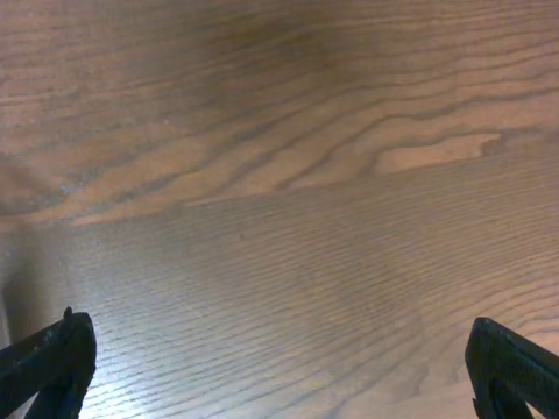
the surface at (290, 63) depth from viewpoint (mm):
284
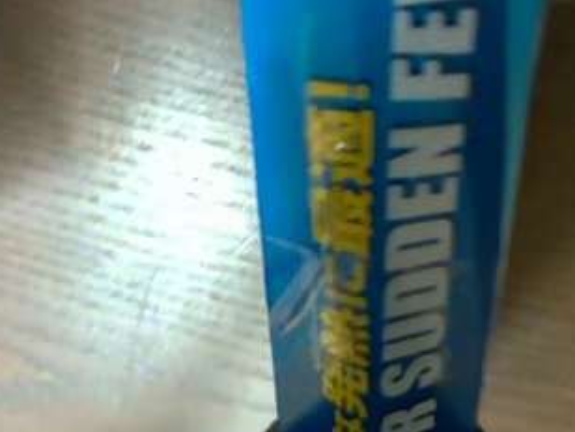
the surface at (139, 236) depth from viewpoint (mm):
187
